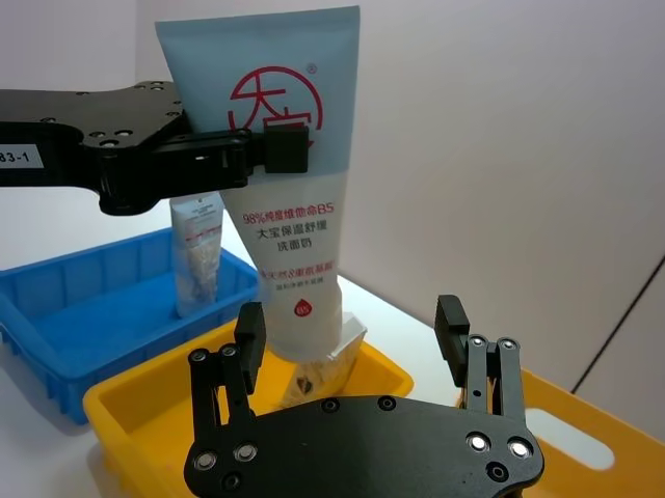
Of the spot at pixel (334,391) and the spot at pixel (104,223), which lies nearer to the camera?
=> The spot at pixel (334,391)
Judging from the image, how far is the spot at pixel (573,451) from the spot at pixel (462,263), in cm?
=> About 25.5 cm
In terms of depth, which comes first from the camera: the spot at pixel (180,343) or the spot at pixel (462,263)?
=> The spot at pixel (180,343)
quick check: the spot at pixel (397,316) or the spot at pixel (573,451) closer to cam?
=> The spot at pixel (573,451)
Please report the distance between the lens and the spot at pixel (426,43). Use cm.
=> About 50.0 cm
